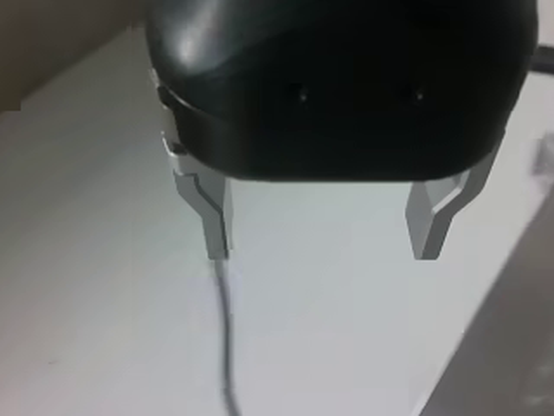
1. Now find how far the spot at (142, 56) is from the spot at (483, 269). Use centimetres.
Estimated: 55cm.
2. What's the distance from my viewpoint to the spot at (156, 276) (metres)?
0.42m, roughly.
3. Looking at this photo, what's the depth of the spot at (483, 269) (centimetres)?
Roughly 37cm.
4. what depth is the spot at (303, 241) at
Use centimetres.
It's about 41cm away.
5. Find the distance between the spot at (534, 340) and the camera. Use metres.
It's roughly 0.30m from the lens.
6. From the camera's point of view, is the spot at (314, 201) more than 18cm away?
yes
